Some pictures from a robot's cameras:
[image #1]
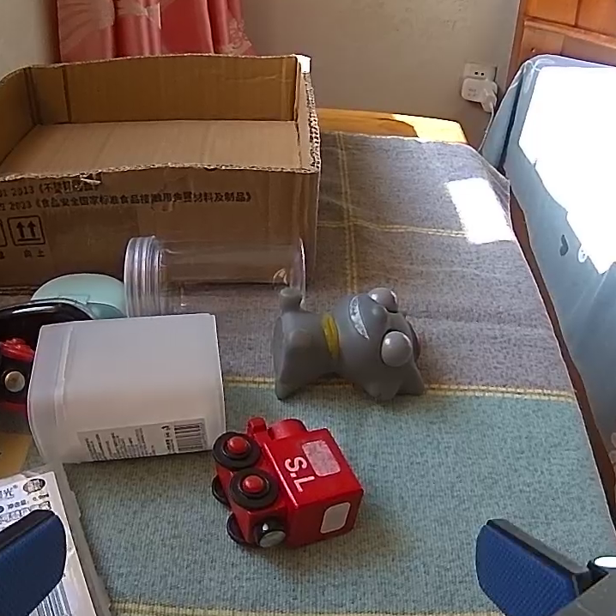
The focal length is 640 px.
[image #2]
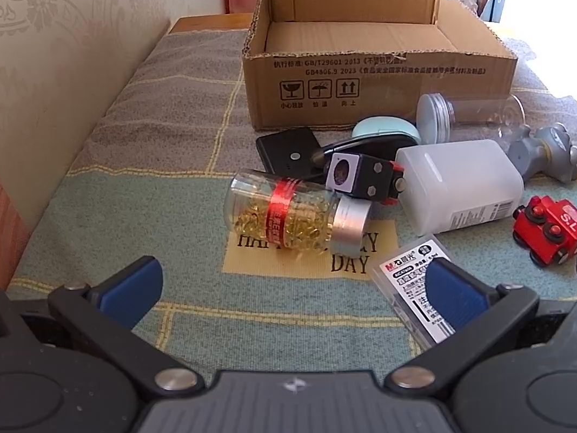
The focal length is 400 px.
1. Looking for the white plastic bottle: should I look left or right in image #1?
left
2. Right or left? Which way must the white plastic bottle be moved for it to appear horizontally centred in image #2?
left
